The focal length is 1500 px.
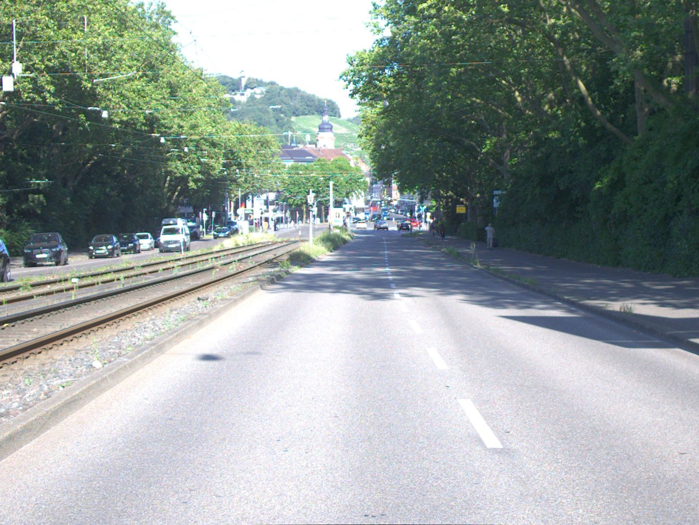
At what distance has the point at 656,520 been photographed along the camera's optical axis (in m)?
7.91

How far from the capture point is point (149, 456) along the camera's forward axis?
10.0 m

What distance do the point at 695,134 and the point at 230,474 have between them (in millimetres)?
27725

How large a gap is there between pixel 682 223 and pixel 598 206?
18.7m

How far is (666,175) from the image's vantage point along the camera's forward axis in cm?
4334

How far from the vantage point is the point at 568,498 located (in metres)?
8.61

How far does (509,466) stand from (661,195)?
121 feet

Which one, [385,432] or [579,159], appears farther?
[579,159]

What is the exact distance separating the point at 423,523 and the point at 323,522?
1.73 ft

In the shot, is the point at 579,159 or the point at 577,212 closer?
the point at 579,159

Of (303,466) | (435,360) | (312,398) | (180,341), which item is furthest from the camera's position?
(180,341)

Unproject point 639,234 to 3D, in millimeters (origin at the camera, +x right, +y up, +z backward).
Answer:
(9733, 926, -50053)

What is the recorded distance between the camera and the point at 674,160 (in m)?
42.2

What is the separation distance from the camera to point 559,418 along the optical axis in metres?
12.2

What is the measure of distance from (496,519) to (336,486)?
135 centimetres

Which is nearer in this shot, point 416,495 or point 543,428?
point 416,495

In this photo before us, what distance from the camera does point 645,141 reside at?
151 feet

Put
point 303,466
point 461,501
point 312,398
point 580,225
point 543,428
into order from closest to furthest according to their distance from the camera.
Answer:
point 461,501 < point 303,466 < point 543,428 < point 312,398 < point 580,225

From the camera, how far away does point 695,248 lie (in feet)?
131

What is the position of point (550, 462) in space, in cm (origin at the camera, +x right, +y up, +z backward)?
(133, -131, -988)

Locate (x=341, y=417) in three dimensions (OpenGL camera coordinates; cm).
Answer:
(-6, -125, -1217)

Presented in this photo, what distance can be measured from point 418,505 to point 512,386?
6.33 metres

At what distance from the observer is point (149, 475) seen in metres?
9.26
